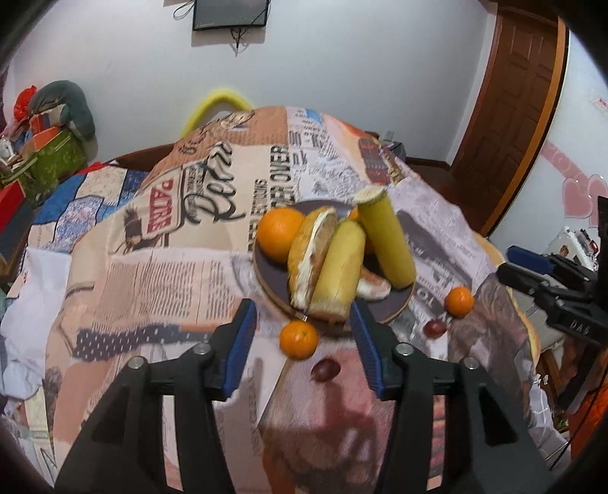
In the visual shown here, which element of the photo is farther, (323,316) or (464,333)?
(464,333)

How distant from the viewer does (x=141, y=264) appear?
8.93 inches

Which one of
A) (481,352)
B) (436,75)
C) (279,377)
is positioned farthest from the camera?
(436,75)

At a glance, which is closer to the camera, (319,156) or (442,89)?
(319,156)

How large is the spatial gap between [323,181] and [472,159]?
6.879 ft

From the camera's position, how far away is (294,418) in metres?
0.149

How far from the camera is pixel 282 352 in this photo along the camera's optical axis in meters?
0.193

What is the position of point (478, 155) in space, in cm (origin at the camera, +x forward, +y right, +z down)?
(159.3, 159.6, -82.6)

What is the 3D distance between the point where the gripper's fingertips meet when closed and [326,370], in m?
0.088

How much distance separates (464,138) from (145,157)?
2468 mm

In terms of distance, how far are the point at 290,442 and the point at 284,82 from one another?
60.82 inches

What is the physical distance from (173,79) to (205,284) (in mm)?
1366

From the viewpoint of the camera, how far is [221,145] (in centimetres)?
44.3

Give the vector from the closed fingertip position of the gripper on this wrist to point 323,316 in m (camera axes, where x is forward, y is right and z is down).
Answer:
(0.061, 0.016, 0.026)

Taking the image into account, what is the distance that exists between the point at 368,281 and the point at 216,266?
0.163 m

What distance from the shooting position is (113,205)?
0.570 m

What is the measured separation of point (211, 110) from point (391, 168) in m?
1.167

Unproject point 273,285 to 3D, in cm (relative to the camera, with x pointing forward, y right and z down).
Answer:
(22.9, -3.1, 4.0)

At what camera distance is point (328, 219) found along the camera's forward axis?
242 mm

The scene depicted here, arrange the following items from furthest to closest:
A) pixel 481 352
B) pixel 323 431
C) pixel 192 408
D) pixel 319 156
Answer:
pixel 319 156 → pixel 481 352 → pixel 323 431 → pixel 192 408

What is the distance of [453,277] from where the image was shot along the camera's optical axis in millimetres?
277

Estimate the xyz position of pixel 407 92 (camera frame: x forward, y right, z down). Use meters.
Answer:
(1.386, 0.781, -1.163)

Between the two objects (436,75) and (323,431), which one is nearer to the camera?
(323,431)

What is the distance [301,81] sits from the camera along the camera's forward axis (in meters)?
1.191

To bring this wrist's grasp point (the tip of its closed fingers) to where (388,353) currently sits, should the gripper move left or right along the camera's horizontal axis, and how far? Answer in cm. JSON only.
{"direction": "right", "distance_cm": 3.0}

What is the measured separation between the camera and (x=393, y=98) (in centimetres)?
140.9

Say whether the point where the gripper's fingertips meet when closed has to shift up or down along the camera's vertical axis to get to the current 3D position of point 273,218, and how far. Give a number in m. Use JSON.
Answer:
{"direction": "up", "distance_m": 0.062}
